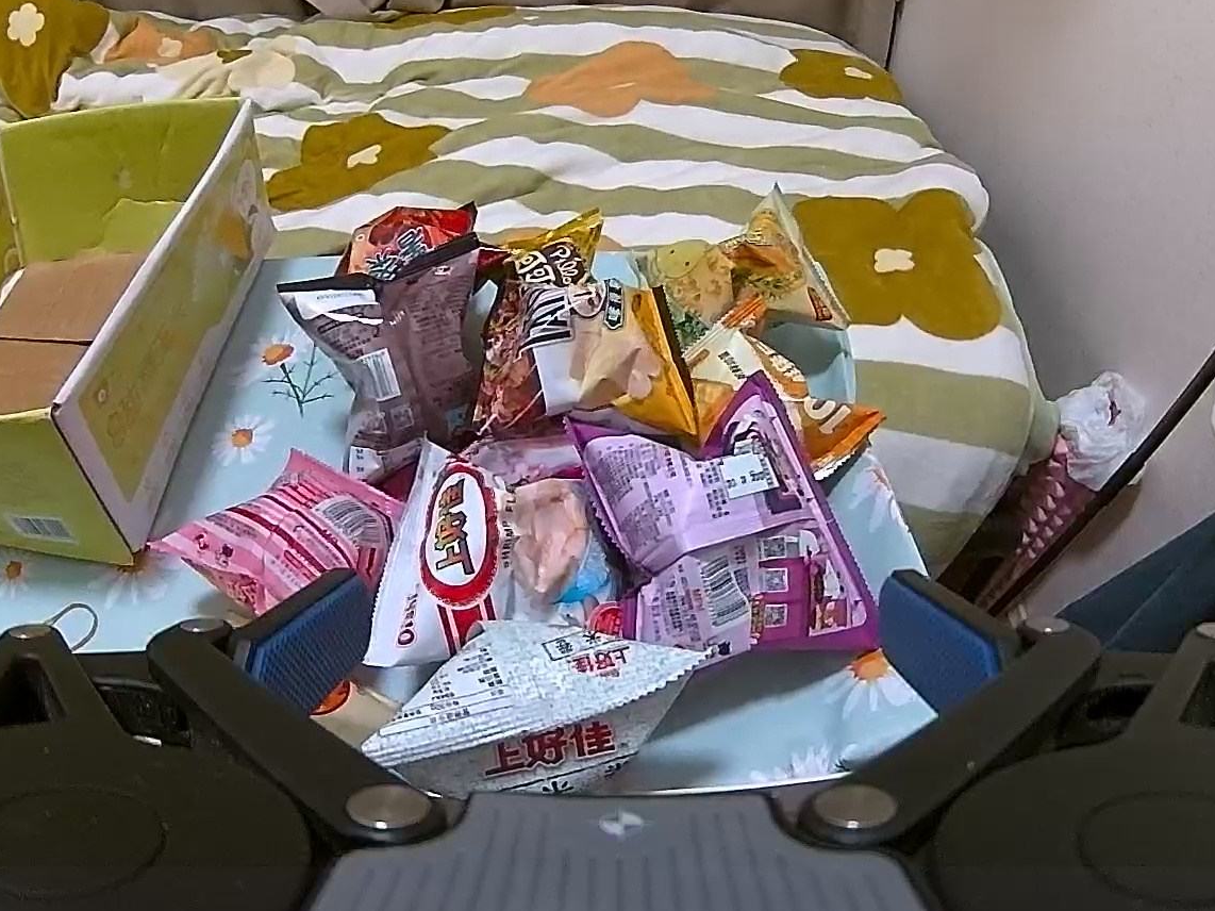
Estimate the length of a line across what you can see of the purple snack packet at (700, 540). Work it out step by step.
Physical span ≈ 9.4 cm
Edge pixels: (629, 560), (829, 506)
Span in pixels = √((829 - 629)² + (560 - 506)²) = 207 px
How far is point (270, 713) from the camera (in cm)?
7.0
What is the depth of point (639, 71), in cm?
116.8
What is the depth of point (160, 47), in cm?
117.0
